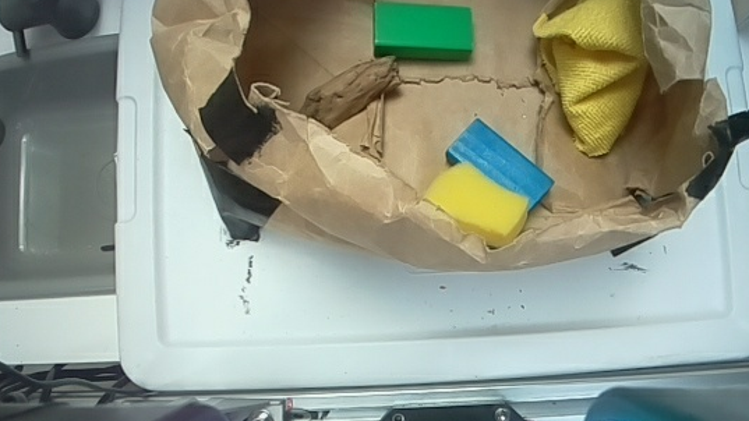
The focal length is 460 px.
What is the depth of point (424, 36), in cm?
27.7
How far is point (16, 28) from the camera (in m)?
0.285
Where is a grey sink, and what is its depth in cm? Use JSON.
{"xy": [36, 194], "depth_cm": 30.3}
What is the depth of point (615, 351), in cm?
27.8
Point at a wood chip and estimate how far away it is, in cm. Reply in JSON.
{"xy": [349, 89], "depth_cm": 27.4}
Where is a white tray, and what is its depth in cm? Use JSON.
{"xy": [428, 326], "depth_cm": 28.2}
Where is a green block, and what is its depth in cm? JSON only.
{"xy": [423, 31], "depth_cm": 27.7}
